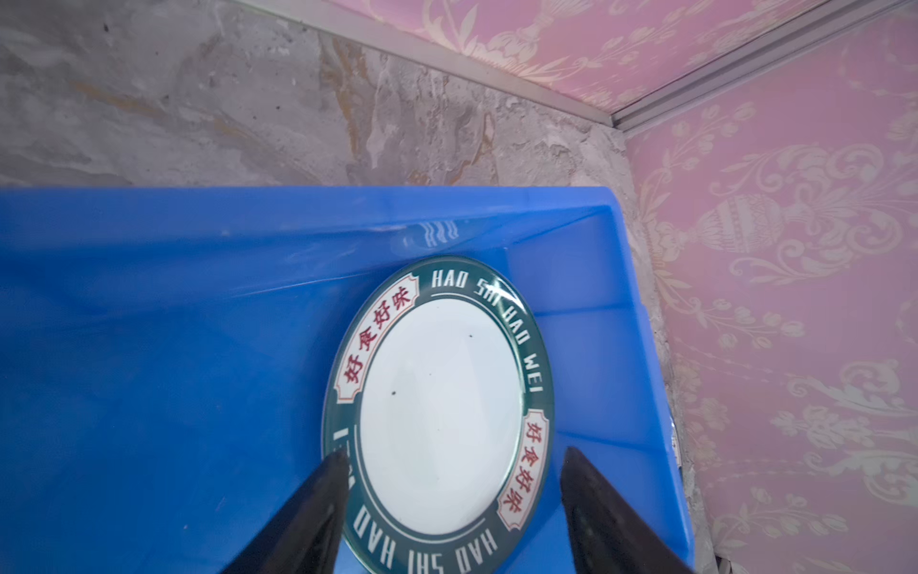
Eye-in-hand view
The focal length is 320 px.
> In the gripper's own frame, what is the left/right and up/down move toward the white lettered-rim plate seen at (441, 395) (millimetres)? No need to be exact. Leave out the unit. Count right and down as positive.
(-7, 63)
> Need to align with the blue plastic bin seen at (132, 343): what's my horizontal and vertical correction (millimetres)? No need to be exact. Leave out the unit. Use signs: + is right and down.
(-124, -12)
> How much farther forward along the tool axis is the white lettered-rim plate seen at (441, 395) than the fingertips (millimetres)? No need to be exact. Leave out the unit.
90
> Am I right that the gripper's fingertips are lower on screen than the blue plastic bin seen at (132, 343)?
yes
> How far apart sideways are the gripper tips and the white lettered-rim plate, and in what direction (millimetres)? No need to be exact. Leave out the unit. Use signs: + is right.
-7
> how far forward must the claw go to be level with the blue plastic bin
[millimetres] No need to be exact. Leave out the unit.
41
